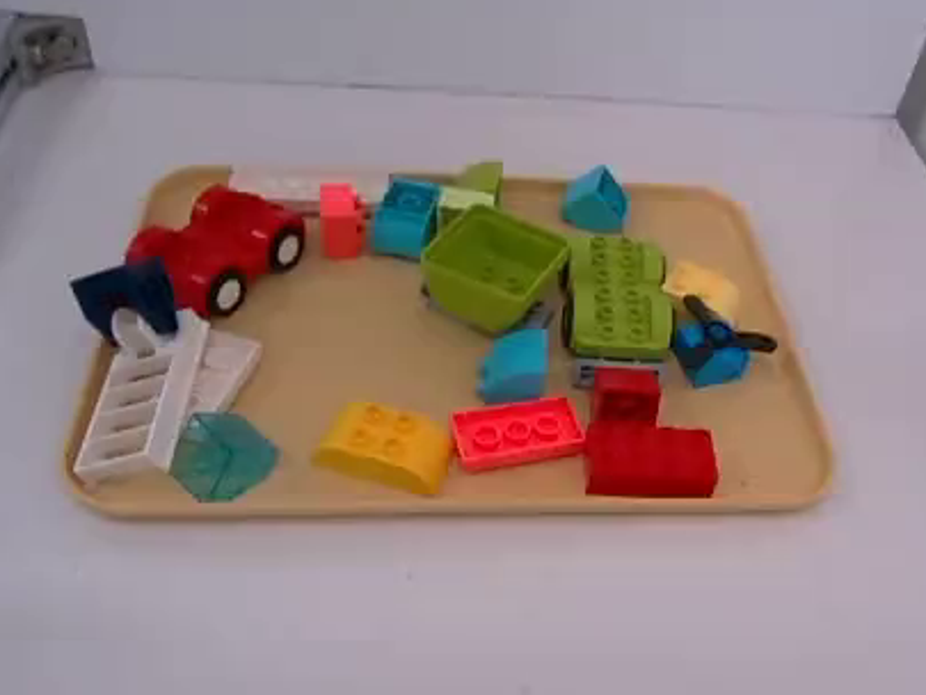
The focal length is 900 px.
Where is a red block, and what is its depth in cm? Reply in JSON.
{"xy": [634, 460], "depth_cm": 44.1}
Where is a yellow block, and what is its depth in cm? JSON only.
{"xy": [385, 444], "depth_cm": 42.5}
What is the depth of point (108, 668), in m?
0.362
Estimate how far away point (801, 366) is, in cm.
51.8
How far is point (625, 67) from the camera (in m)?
0.691
